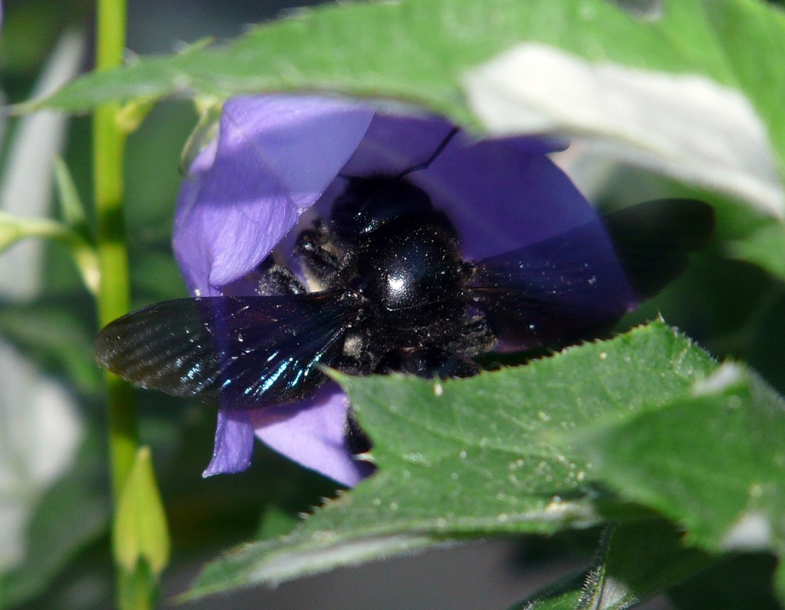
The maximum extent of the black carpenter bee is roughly 4.8 cm.
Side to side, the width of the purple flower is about 2.9 cm.
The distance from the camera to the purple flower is 10.7 cm.
